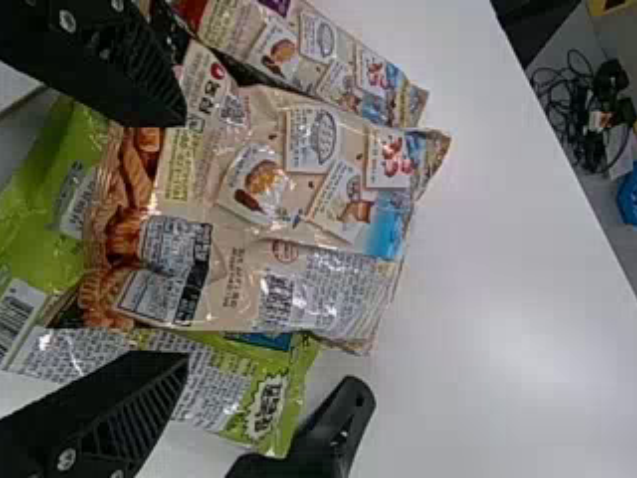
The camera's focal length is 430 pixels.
Prompt: Please compute the straight-line distance between the green bag near (259, 405) and point (488, 269).
A. 6 inches
B. 12 inches
C. 3 inches
D. 1 inch
Response: B.

Prompt: How much is the distance from point (417, 425) to point (446, 174)?
A. 16 inches
B. 10 inches
Response: B.

Prompt: Determine the distance from point (630, 241) to point (590, 445).
A. 160 inches
B. 74 inches
C. 34 inches
Response: B.

Prompt: I want to know how far point (488, 269) is from the camera.
A. 29 inches
B. 19 inches
Response: B.

Prompt: At what distance from the camera does the green bag near (259, 405) appear?
A. 4 inches
B. 8 inches
C. 6 inches
D. 12 inches
Response: D.

Prompt: Does point (417, 425) lie farther from the camera than point (590, 445)?
A. Yes
B. No
Response: B.

Prompt: distance from camera to point (594, 74)?
A. 71 inches
B. 147 inches
Response: A.

